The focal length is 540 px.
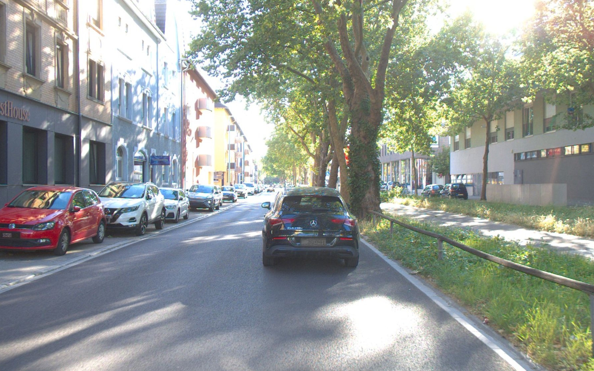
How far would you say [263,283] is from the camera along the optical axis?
27.4ft

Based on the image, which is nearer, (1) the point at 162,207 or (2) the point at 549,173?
(1) the point at 162,207

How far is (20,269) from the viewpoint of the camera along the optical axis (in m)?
10.0

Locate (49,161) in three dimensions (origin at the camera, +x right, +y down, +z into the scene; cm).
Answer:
(-948, -87, 2051)

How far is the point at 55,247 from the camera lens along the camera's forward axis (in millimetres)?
11580

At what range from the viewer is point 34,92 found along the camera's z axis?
63.8ft

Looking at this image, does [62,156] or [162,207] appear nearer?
[162,207]

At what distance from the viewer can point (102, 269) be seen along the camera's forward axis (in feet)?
33.1

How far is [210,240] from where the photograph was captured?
14924 millimetres

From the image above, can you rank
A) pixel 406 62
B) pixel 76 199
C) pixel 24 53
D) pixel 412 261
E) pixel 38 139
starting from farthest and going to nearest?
pixel 406 62, pixel 38 139, pixel 24 53, pixel 76 199, pixel 412 261

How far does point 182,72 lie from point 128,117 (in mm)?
16001

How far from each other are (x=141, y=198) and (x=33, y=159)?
615 cm

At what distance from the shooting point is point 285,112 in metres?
54.0

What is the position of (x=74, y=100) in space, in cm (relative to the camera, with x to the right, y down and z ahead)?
(-964, -349, 2309)

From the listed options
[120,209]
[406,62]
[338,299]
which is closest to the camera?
[338,299]

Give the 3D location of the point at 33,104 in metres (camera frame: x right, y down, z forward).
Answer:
(-9.52, -2.79, 19.27)

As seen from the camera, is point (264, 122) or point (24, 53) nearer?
point (24, 53)

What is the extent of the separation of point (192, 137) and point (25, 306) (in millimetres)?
45087

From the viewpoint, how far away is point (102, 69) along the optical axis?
26.3 metres

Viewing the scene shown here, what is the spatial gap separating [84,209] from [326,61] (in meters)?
15.7

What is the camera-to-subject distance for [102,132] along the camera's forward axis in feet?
85.4

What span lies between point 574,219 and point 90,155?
2130 centimetres

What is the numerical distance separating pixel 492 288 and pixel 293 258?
3.23 metres
